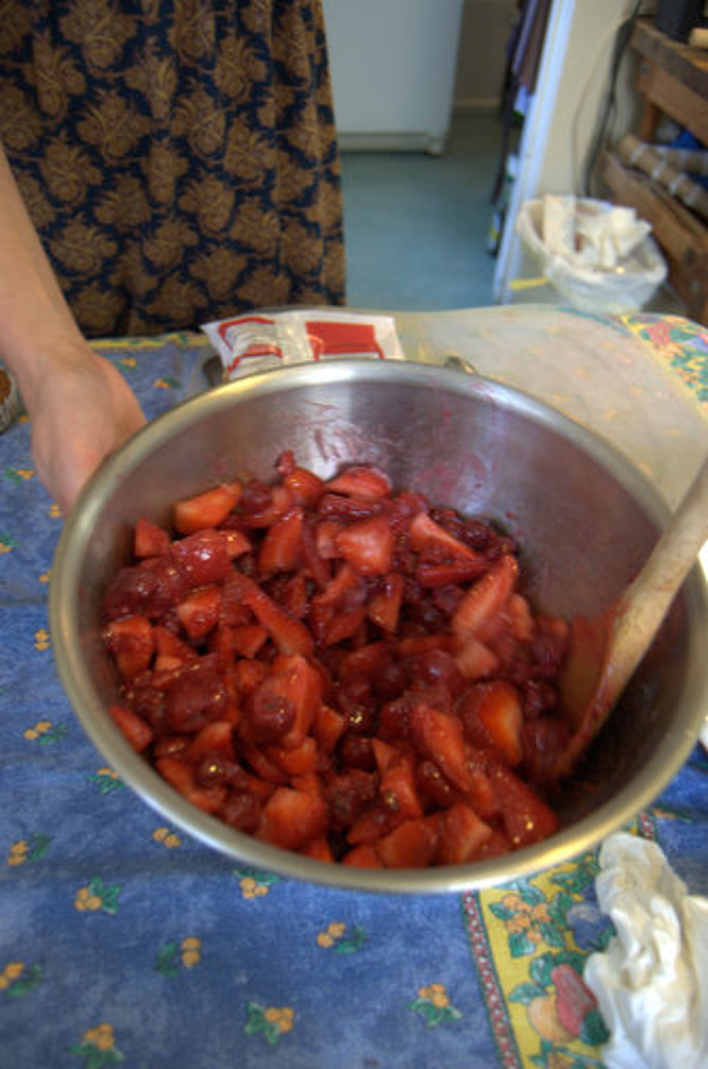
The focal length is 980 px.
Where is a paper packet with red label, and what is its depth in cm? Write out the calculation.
Location: (299, 338)
Endpoints: (213, 342), (397, 336)
Size in the image = √((397 − 213)² + (342 − 336)²) = 184 px
True size ≈ 13.0 cm
Depth = focal length × true size / size in the image = 980 × 13.0 / 184 = 69.2 cm
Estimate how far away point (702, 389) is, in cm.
75.4
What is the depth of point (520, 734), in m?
0.484
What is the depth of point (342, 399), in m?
0.572
